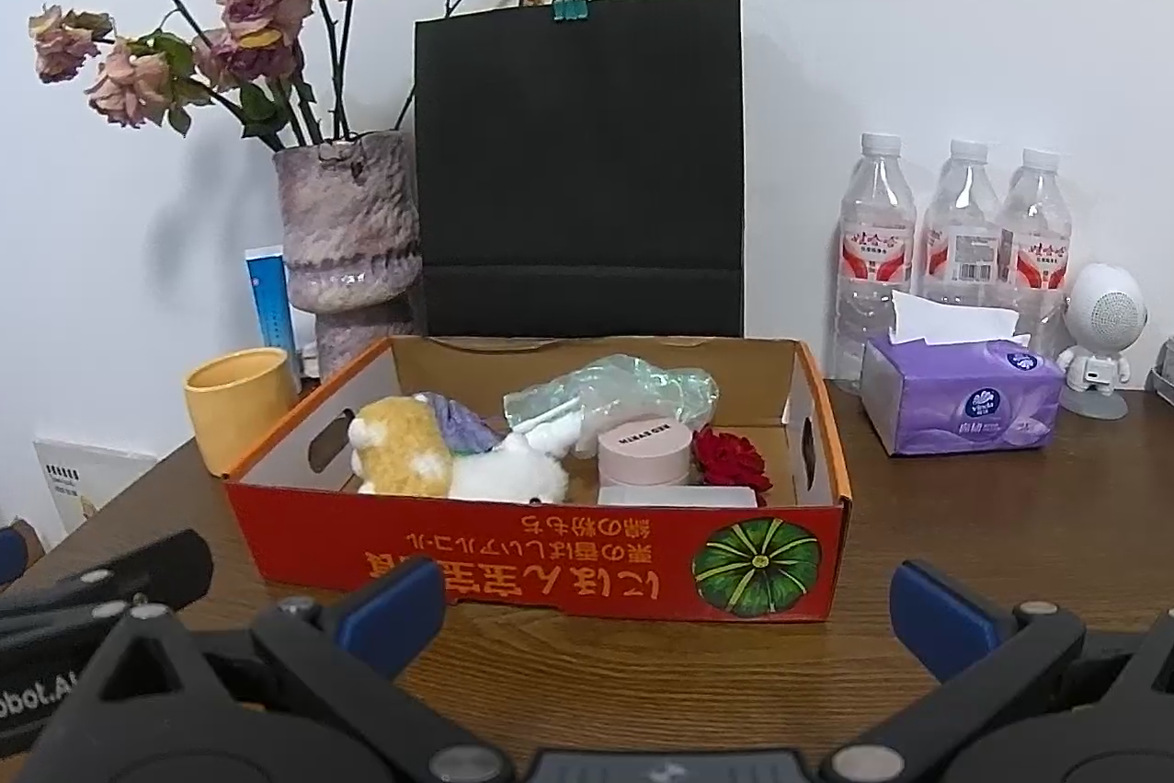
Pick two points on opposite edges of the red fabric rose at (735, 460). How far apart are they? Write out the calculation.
Actual size ≈ 4.3 cm
Edges: (693, 453), (764, 466)
Size in the image = √((764 − 693)² + (466 − 453)²) = 72 px
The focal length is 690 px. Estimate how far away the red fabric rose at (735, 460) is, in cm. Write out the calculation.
Depth = focal length × actual size ÷ size in the image = 690 × 4.3 ÷ 72 = 41.2 cm
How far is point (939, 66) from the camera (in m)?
0.509
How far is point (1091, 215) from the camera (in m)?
0.537
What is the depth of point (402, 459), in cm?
35.6
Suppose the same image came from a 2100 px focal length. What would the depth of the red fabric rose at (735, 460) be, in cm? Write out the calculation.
Depth = focal length × actual size ÷ size in the image = 2100 × 4.3 ÷ 72 = 125.4 cm
